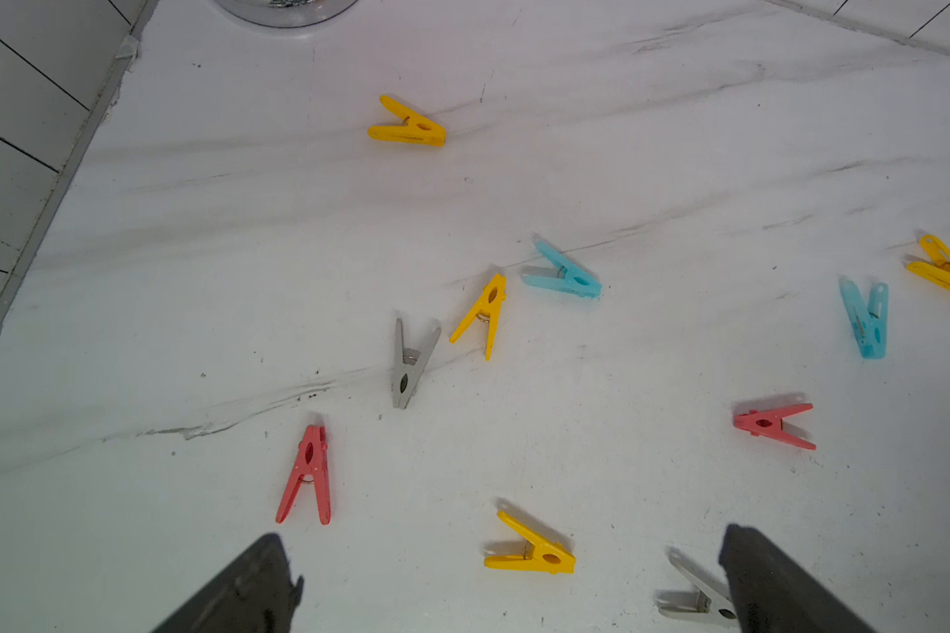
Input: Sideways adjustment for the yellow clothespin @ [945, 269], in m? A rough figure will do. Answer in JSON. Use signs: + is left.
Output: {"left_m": -0.36}
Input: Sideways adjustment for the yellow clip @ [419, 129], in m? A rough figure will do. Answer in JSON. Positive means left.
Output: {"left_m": 0.05}
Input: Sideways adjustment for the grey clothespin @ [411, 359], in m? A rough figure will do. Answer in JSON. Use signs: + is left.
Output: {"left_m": 0.05}
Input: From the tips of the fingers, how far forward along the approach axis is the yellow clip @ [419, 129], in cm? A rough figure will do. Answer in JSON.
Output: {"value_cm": 28}
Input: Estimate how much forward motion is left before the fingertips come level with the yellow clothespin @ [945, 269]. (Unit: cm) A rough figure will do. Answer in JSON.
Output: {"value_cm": 26}
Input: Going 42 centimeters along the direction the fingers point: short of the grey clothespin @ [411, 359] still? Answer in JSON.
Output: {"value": false}
